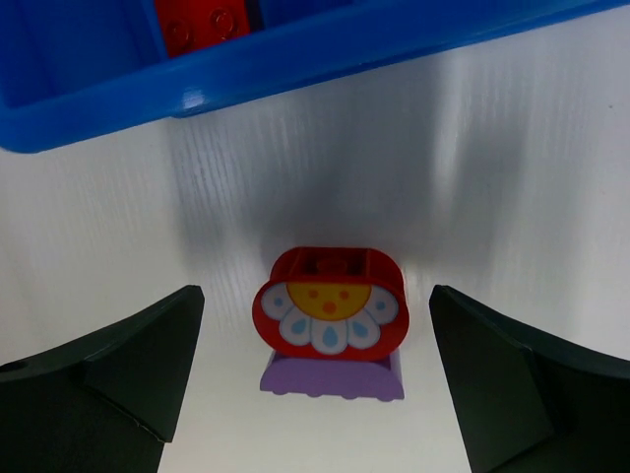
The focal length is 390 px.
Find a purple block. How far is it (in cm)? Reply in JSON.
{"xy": [350, 379], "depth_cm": 16.4}
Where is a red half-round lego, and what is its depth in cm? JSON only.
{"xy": [331, 303], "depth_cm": 15.2}
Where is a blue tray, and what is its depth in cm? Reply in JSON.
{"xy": [86, 68], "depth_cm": 10.7}
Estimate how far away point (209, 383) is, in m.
0.213
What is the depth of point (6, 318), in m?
0.216
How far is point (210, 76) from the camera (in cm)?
7.8
